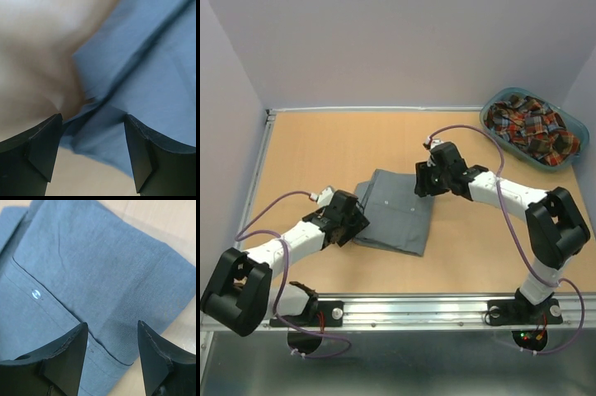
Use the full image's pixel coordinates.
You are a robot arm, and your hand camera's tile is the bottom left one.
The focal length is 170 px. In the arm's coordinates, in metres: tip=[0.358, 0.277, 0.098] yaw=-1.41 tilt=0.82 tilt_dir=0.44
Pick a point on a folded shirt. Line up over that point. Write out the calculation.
Folded shirt: pixel (100, 264)
Going straight down, the gripper lands at: (124, 317)
Offset right in the image ~ -0.026 m
Offset up in the image ~ 0.059 m
Image right, in the arm's axes = (cos(yaw), sin(yaw)) = (cos(-1.41), sin(-1.41)) = (0.160, -0.987)
Image up, in the arm's axes = (-sin(yaw), cos(yaw)) = (0.987, 0.160)
Move = offset right * image right + offset up * image up = -0.026 * (0.160, -0.987) + 0.059 * (0.987, 0.160) = (0.054, 0.035) m
New position = tip + move = (0.358, 0.277) + (0.054, 0.035) = (0.412, 0.312) m
Distance to move = sqrt(0.054**2 + 0.035**2) = 0.064 m
Already lined up (within 0.02 m)? 0.064 >= 0.02, so no
